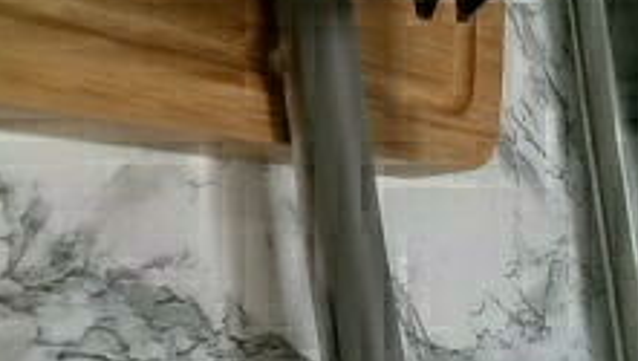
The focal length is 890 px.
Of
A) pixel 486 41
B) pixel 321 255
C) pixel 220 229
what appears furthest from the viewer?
pixel 486 41

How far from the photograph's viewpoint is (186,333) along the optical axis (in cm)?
18.9

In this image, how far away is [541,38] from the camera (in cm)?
33.1

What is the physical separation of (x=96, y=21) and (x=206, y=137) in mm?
33

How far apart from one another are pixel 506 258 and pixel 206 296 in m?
0.132

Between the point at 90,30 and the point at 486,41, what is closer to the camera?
the point at 90,30

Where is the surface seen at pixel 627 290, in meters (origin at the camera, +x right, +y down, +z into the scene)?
(0.115, 0.041, 0.337)

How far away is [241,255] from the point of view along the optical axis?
20.3 centimetres

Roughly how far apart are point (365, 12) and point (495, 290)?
112mm

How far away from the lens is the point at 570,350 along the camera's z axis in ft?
1.048

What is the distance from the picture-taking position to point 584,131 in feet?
1.140

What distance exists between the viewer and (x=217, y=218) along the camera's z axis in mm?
199

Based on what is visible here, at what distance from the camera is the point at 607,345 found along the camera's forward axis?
0.342 meters

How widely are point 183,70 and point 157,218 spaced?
0.033m

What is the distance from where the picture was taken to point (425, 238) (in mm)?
261

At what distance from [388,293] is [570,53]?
200 mm

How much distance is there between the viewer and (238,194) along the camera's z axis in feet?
0.673

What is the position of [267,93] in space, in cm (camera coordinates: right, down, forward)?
(-1.1, -1.8, 18.7)

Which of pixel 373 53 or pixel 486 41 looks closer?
pixel 373 53

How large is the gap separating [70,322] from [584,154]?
0.235m

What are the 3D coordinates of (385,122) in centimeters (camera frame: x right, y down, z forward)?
(1.6, -1.4, 22.0)

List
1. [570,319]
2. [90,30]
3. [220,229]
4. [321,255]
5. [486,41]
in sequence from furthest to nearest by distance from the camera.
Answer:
[570,319], [486,41], [220,229], [321,255], [90,30]

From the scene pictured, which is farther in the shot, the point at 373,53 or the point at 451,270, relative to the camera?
the point at 451,270
